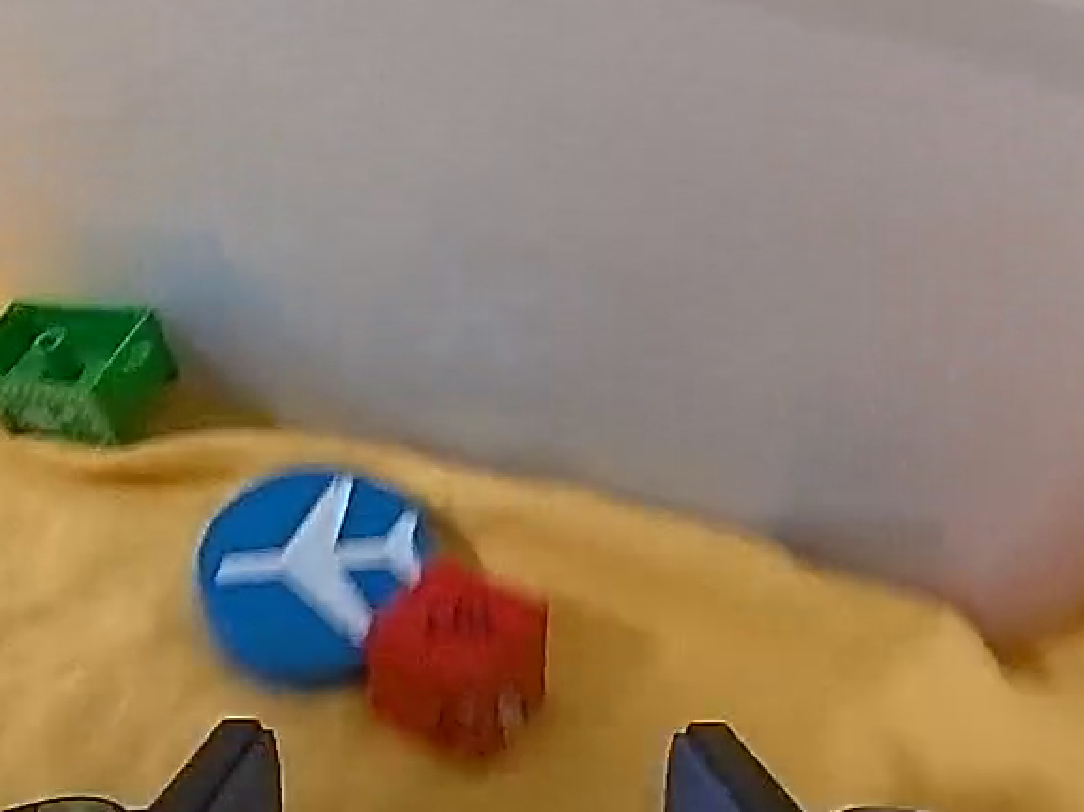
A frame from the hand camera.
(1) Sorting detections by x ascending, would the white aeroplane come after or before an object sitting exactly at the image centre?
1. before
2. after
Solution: 1
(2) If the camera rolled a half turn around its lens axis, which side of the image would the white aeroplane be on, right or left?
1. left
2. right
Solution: 2
